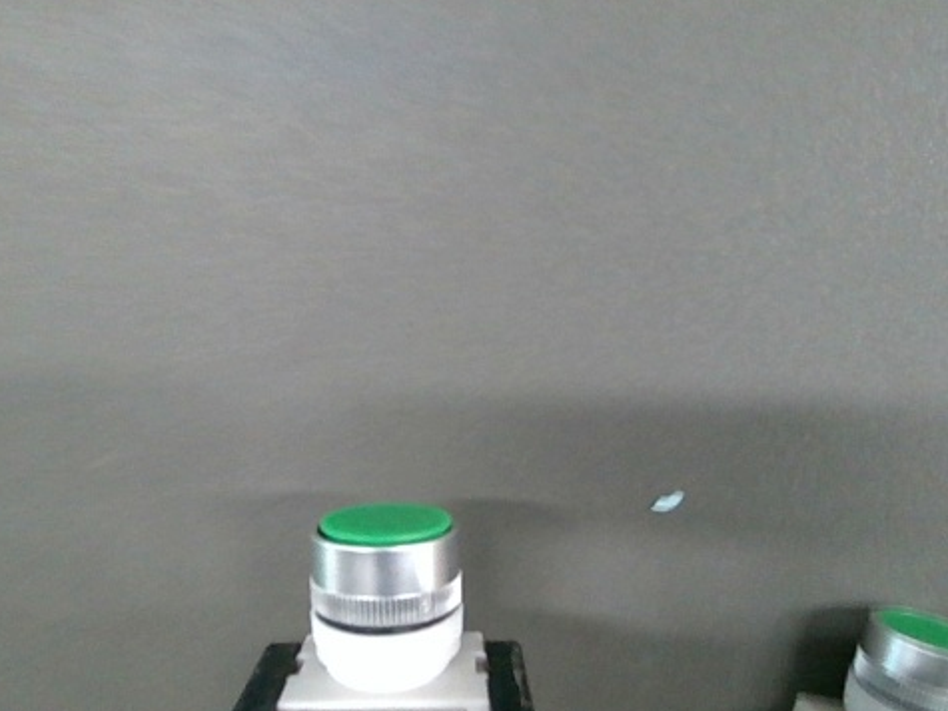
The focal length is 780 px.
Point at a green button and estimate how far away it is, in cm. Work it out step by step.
Location: (386, 524)
Edge pixels: (320, 525), (452, 525)
Span in pixels = 452 − 320 = 132 px
Real span ≈ 2.5 cm
Depth = focal length × real span ÷ span in pixels = 780 × 2.5 ÷ 132 = 14.8 cm
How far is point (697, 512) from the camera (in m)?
0.183
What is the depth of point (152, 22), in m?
0.165
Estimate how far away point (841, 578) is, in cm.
18.5
